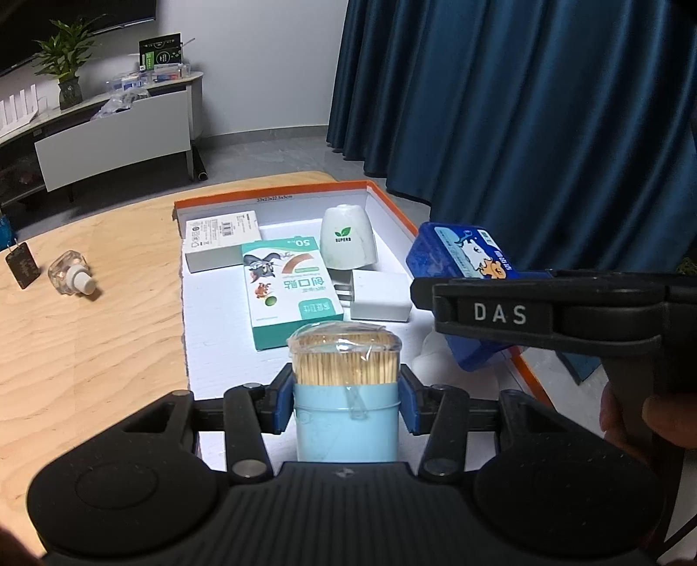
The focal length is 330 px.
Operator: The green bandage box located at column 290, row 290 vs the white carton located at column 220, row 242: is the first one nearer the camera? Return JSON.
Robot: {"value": true}
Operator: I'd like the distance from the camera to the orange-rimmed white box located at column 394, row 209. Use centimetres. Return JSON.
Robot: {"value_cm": 33.3}
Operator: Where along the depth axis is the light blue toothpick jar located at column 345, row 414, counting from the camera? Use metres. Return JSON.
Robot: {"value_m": 0.110}
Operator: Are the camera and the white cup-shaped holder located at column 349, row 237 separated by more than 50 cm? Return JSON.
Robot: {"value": false}
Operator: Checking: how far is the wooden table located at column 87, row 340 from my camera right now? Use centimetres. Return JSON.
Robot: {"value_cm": 21.5}
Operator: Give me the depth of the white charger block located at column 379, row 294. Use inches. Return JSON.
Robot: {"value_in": 10.4}
